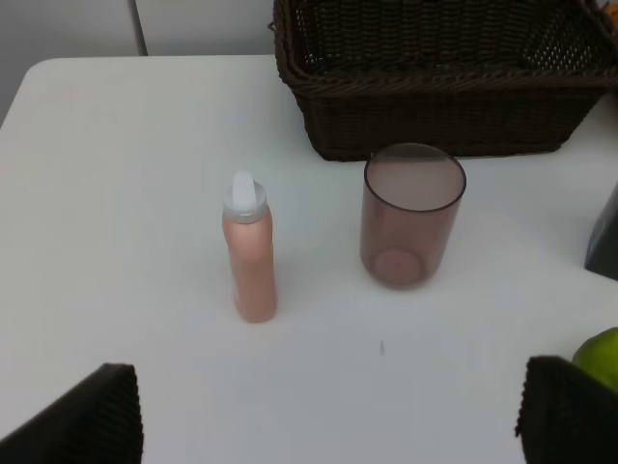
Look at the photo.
To wedge a folded napkin into the gap between the mauve cup and the green fruit @ (601, 354), which side of the green fruit @ (601, 354) should it go against, from the camera's view: left or right? -> left
A person facing the same way as the camera: which side of the green fruit @ (601, 354) is the pink white-capped bottle @ (250, 252) on for them, right or left? -> left
Suppose the robot is aiming for the pink white-capped bottle @ (250, 252) but is positioned above the mauve cup by mistake. To fix this, should it move left or right? -> left
